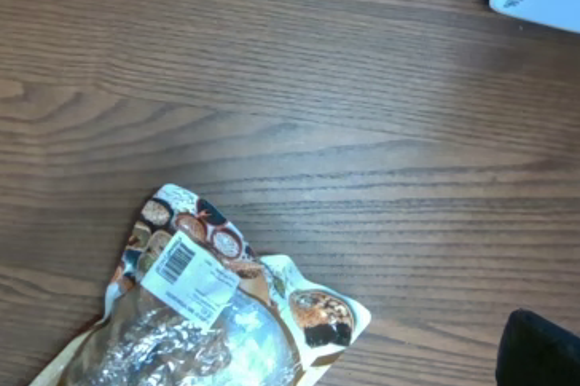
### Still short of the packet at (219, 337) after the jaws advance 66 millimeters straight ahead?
yes

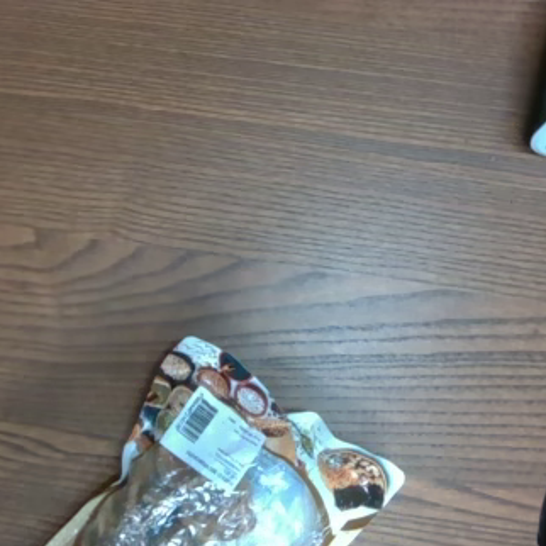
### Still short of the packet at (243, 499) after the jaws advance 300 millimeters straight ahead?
no

